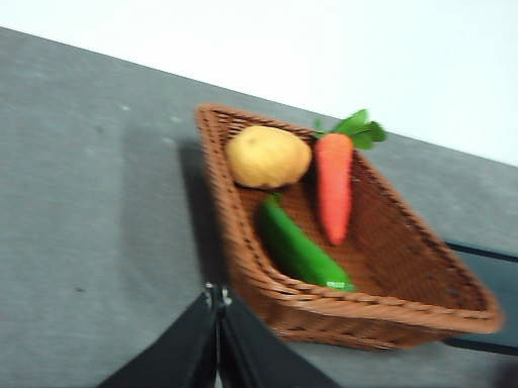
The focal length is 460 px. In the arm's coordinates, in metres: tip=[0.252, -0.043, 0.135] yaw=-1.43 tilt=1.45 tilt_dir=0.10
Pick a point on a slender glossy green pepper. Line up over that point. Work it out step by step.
Slender glossy green pepper: at (300, 250)
Spot straight below the gripper: below the image
Gap right in the image ≈ 0.094 m
Gap up in the image ≈ 0.187 m
Image right, in the arm's axes = (cos(yaw), sin(yaw)) = (cos(-1.43), sin(-1.43)) = (0.140, -0.990)
Image up, in the arm's axes = (-sin(yaw), cos(yaw)) = (0.990, 0.140)
Move = gap right × image right + gap up × image up = 0.094 × (0.140, -0.990) + 0.187 × (0.990, 0.140) = (0.198, -0.067) m
New position = tip + move = (0.252, -0.043) + (0.198, -0.067) = (0.450, -0.110) m
Distance to move = √(0.198² + (-0.067)²) = 0.209 m
Lined up before moving (within 0.02 m)? 0.209 ≥ 0.02, so no
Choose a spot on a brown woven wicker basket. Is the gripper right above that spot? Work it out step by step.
Brown woven wicker basket: at (413, 314)
Spot straight below the gripper: below the image
Gap right in the image ≈ 0.146 m
Gap up in the image ≈ 0.113 m
Image right, in the arm's axes = (cos(yaw), sin(yaw)) = (cos(-1.43), sin(-1.43)) = (0.140, -0.990)
Image up, in the arm's axes = (-sin(yaw), cos(yaw)) = (0.990, 0.140)
Move = gap right × image right + gap up × image up = 0.146 × (0.140, -0.990) + 0.113 × (0.990, 0.140) = (0.132, -0.129) m
New position = tip + move = (0.252, -0.043) + (0.132, -0.129) = (0.384, -0.172) m
Distance to move = √(0.132² + (-0.129)²) = 0.185 m
Lined up (within 0.02 m)? 0.185 ≥ 0.02, so no
